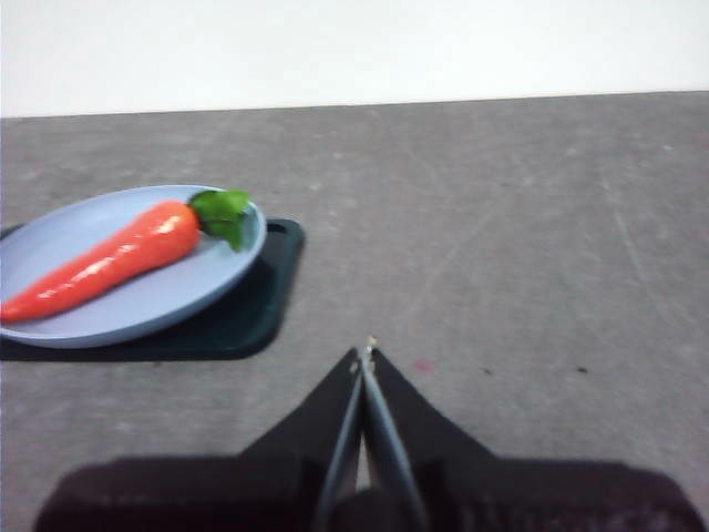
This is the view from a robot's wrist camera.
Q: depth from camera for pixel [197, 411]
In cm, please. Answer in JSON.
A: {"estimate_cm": 26.8}
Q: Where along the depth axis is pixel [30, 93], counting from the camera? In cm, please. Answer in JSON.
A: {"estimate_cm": 72.1}
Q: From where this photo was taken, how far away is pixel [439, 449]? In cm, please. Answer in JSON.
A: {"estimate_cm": 8.1}
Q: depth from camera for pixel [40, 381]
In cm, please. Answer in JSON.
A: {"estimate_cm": 29.1}
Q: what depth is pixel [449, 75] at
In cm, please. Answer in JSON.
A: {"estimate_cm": 69.1}
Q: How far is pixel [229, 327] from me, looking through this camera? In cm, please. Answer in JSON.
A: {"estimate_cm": 31.3}
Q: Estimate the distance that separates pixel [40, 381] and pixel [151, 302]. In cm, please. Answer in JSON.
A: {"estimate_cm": 7.7}
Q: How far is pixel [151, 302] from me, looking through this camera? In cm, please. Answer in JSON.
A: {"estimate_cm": 33.5}
